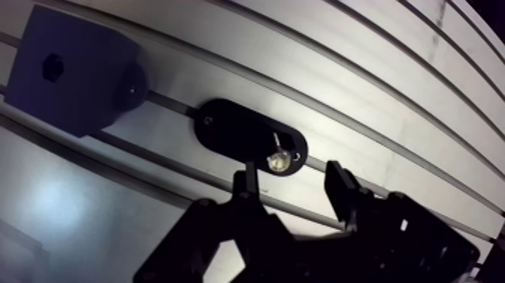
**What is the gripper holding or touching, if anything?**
Nothing that can be seen

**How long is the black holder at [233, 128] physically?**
roughly 107 millimetres

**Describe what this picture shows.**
A black gripper is over a silver slotted surface that has a blue block with a dark hole and a black rounded plate with a small shiny metal piece on it.

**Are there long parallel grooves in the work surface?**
Yes, there are

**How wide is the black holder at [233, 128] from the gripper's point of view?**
roughly 45 millimetres

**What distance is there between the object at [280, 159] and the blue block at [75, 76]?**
roughly 167 millimetres

